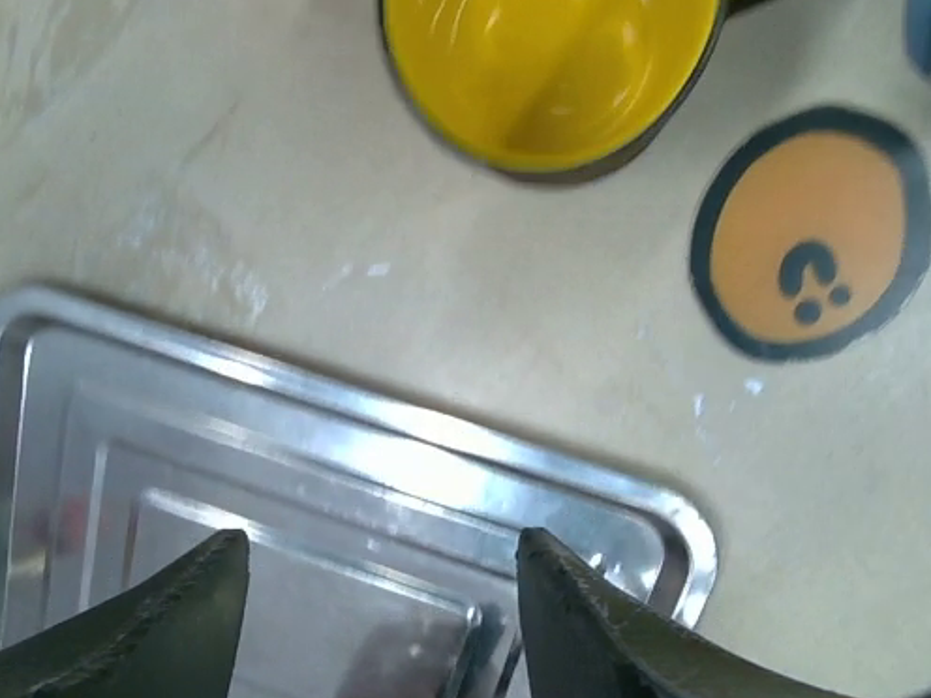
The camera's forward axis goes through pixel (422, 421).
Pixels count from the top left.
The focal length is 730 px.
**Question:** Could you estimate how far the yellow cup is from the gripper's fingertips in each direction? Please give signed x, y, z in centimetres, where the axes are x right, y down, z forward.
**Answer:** [5.4, -15.2, 11.4]

